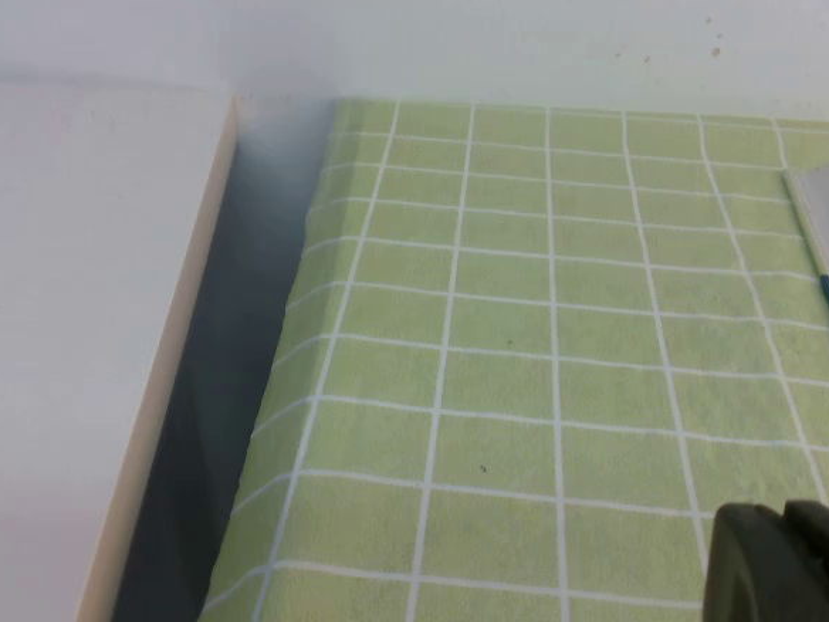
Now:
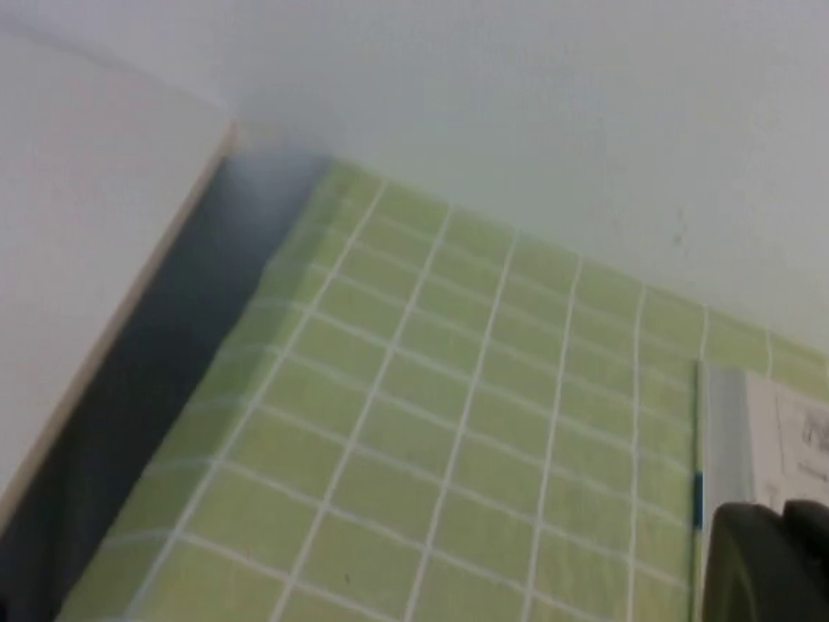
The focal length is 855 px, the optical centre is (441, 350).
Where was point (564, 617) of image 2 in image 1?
[727, 449]
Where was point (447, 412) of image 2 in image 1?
[534, 294]
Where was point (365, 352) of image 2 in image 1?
[430, 262]
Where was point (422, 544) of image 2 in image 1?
[550, 420]
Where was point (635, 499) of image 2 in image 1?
[763, 318]
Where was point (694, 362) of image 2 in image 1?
[779, 173]
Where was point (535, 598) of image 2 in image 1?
[690, 439]
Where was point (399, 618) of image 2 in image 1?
[551, 494]
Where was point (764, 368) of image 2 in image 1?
out of view
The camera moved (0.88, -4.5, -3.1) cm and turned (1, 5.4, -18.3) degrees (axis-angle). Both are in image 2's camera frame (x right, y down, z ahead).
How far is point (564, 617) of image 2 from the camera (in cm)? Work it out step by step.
In image 1: (727, 449)
Lens distortion: small
With the camera's turn undone = (727, 449) rotated by (-1, -5.4, 18.3) degrees = (596, 532)
Parallax in y = 532 - 617 = -85 px
Pixels from centre = 532 - 350 = 182 px
Depth = (focal length * move down - pixels from centre * move ahead) / parallax = (855 * (-4.5) - 182 * (-3.1)) / (-85) = (-3847.5 - (-564.2)) / (-85) = -3283.3 / (-85) = 38.6 cm
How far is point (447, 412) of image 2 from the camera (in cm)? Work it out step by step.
In image 1: (534, 294)
Lens distortion: small
With the camera's turn undone = (534, 294) rotated by (-1, -5.4, 18.3) degrees = (465, 328)
Parallax in y = 328 - 412 = -84 px
Pixels from centre = 328 - 350 = -22 px
Depth = (focal length * move down - pixels from centre * move ahead) / parallax = (855 * (-4.5) - (-22) * (-3.1)) / (-84) = (-3847.5 - 68.2) / (-84) = -3915.7 / (-84) = 46.6 cm
